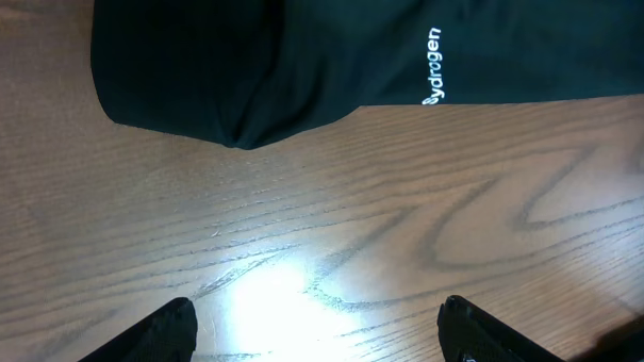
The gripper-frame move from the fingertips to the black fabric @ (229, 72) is 5.4cm to the left, 4.5cm up and 14.9cm forward.
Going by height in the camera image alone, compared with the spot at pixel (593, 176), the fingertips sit lower.
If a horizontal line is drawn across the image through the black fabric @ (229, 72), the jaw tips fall below it.
